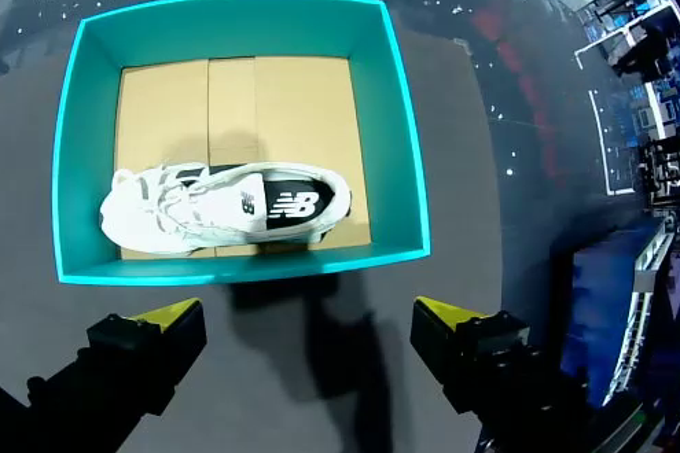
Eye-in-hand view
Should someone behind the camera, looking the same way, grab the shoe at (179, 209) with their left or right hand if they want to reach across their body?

Right

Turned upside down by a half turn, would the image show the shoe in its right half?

Yes

